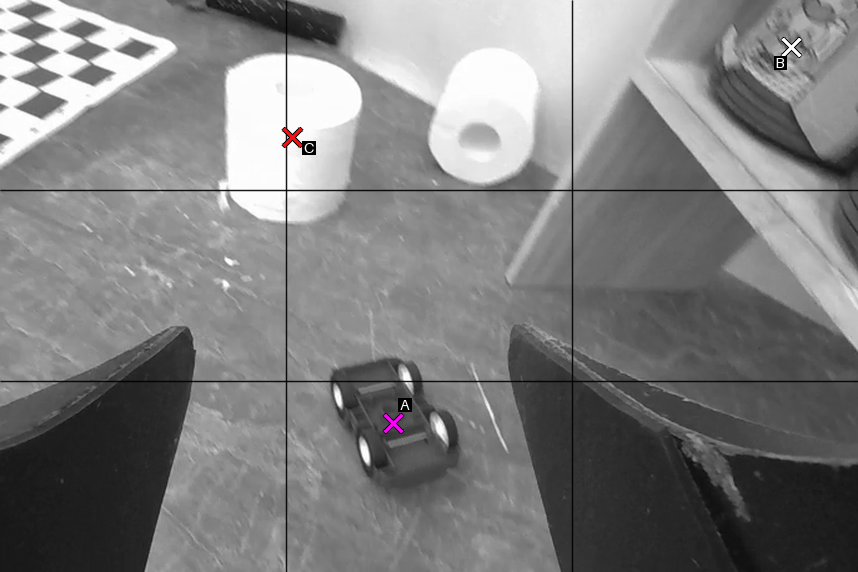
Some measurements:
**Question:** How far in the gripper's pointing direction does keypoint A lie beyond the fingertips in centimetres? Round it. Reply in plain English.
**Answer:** Keypoint A: 6 cm.

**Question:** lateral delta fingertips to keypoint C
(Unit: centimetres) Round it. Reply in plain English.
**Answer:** About 5 cm left, I think.

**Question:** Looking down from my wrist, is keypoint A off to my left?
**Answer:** no

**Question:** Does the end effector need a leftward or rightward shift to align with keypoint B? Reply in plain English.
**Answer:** Right, as far as I can tell.

